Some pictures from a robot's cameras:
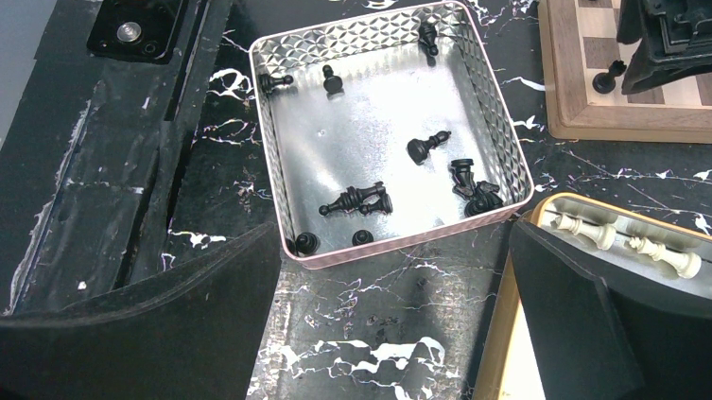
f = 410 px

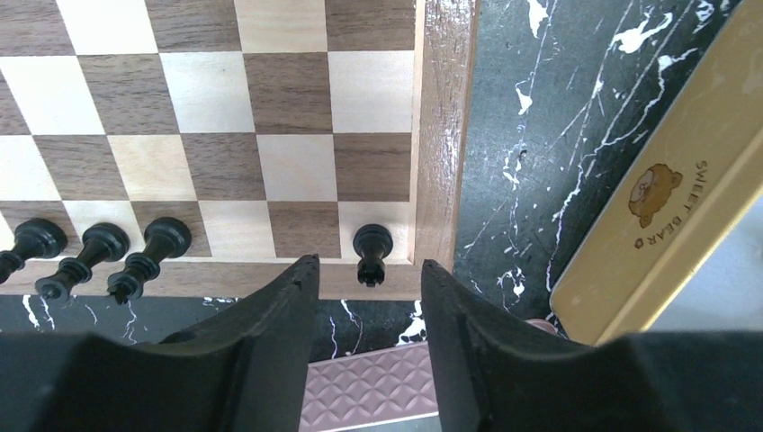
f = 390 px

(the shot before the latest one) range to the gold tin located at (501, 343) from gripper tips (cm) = 15
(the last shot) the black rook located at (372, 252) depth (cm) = 16
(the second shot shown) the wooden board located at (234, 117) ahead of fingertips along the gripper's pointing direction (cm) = 4
